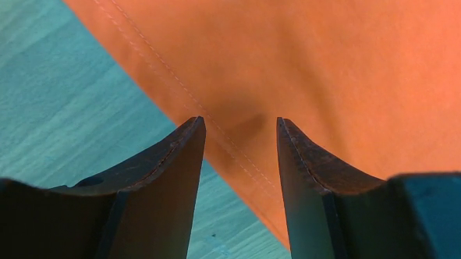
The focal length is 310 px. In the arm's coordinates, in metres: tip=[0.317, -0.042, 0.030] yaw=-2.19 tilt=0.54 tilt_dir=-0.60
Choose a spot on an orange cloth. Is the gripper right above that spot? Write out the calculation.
Orange cloth: at (342, 17)
Spot straight below the gripper: (241, 110)
Gap right in the image ~ 0.050 m
Gap up in the image ~ 0.049 m
Image right, in the arm's axes = (cos(yaw), sin(yaw)) = (cos(-2.19), sin(-2.19)) = (-0.580, -0.814)
Image up, in the arm's axes = (-sin(yaw), cos(yaw)) = (0.814, -0.580)
Move = gap right * image right + gap up * image up = 0.050 * (-0.580, -0.814) + 0.049 * (0.814, -0.580) = (0.011, -0.069) m
Target = tip + move = (0.317, -0.042) + (0.011, -0.069) = (0.328, -0.111) m
Distance to move = sqrt(0.011**2 + (-0.069)**2) = 0.070 m
Lined up (within 0.02 m)? 0.070 >= 0.02, so no
